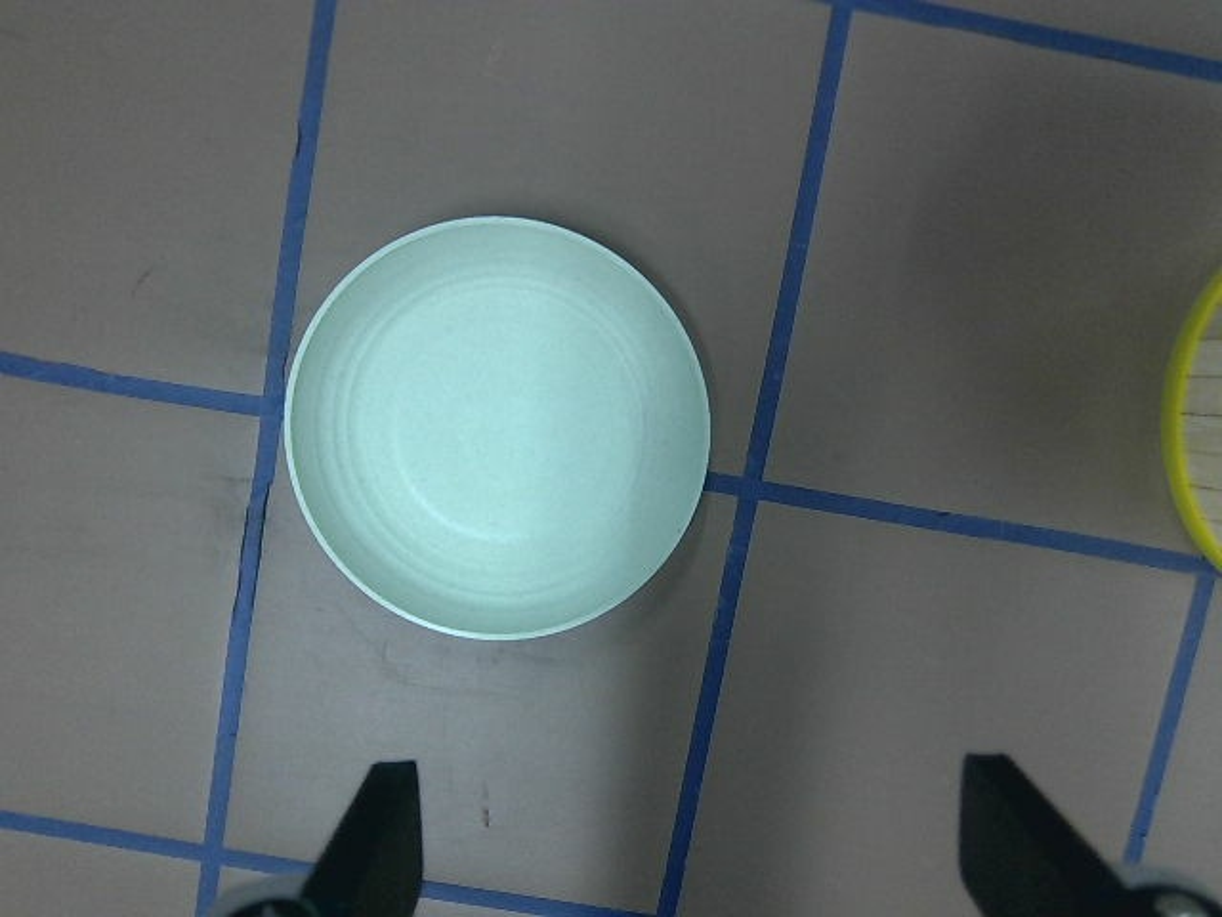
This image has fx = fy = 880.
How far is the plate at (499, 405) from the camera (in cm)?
41.7
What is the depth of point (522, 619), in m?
0.436
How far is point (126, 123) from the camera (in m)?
0.425
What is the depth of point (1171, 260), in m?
0.439
